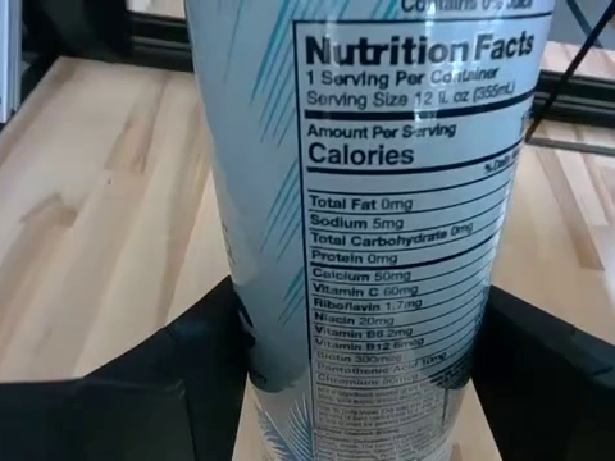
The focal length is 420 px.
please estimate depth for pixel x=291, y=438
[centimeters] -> The range from the camera to pixel x=291, y=438 is 9.4 cm.
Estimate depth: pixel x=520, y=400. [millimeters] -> In camera coordinates, pixel x=520, y=400 has a depth of 76 mm.
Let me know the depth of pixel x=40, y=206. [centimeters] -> From the viewpoint of this photo, pixel x=40, y=206 is 33.3 cm away.
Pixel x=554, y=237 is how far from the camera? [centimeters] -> The range from the camera to pixel x=554, y=237 is 36.3 cm.
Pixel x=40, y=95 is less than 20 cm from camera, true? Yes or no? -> No.
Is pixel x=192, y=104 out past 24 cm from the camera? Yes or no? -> Yes.
